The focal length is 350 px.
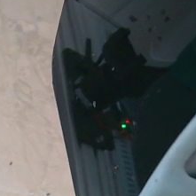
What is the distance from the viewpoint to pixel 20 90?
0.451m

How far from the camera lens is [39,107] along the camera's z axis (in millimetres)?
432

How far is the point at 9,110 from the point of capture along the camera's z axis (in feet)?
1.432

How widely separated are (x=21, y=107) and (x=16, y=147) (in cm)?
5.5

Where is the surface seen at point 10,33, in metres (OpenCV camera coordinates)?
(-0.125, -0.091, 0.515)

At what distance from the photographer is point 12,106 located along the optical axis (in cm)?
43.9

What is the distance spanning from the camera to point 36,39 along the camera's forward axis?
50.0cm

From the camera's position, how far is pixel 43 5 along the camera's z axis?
53.8 cm

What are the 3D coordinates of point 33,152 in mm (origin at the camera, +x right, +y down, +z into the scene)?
(-73, 62, 397)

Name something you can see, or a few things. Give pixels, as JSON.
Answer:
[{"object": "screen", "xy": [128, 94]}]

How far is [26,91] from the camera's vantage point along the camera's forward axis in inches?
17.69

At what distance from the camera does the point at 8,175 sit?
386 mm
